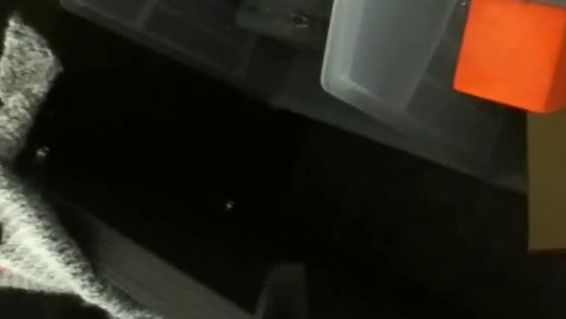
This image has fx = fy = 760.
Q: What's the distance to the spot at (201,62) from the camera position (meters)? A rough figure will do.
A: roughly 0.69m
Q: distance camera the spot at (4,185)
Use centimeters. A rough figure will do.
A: roughly 42cm
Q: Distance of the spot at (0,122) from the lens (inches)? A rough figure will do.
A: roughly 17in
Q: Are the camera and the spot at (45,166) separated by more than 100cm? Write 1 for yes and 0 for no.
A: 0
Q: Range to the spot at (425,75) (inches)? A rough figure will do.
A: roughly 18in
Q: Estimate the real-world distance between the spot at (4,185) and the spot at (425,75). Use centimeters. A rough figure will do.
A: roughly 24cm
